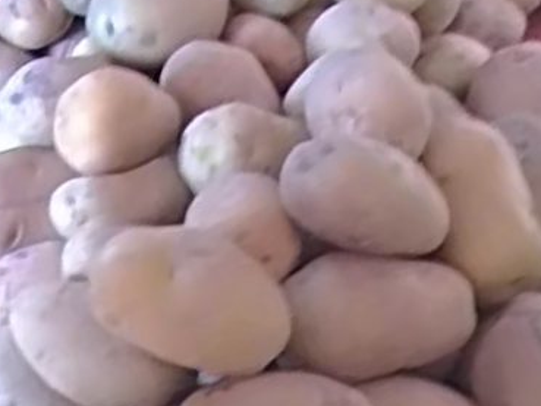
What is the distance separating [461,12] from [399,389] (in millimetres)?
320

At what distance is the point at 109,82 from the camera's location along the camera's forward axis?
1.555 feet

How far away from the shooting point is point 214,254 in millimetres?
374

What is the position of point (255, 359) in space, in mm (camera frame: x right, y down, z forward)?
(-6, 61, 391)

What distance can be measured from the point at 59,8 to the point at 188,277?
282 millimetres

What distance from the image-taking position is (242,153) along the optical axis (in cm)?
47.6

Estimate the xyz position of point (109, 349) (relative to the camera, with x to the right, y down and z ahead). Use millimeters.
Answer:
(-64, 59, 398)

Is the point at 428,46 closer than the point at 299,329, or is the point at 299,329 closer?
the point at 299,329

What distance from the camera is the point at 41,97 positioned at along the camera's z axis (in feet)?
1.65

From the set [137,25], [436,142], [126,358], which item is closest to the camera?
[126,358]

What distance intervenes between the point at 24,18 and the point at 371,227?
295 mm

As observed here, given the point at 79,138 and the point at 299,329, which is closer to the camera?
the point at 299,329

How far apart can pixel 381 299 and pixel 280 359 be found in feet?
0.15

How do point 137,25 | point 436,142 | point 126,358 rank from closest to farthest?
point 126,358 < point 436,142 < point 137,25

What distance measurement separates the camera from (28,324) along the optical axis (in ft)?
1.35

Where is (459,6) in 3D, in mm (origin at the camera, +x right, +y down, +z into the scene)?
(117, -123, 651)

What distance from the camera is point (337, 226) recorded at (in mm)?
398

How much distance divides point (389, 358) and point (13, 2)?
32.9cm

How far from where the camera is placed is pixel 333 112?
0.45 meters

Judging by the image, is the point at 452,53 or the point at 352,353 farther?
the point at 452,53

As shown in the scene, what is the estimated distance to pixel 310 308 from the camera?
16.19 inches

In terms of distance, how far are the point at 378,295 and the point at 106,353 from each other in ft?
0.36

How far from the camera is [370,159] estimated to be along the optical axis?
0.39 m
